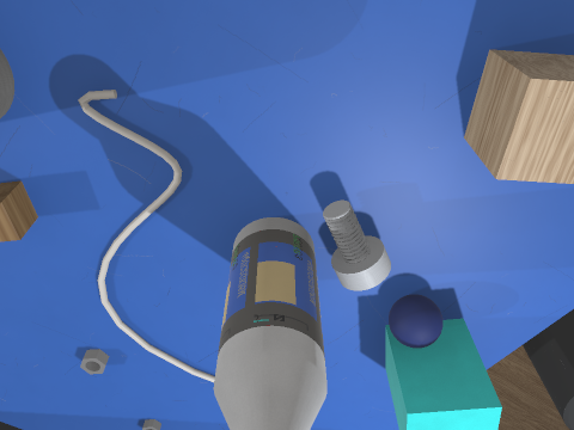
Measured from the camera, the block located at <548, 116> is 24.5 cm away.
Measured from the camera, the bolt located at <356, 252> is 32.5 cm away.
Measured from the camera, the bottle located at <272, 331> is 25.0 cm away.
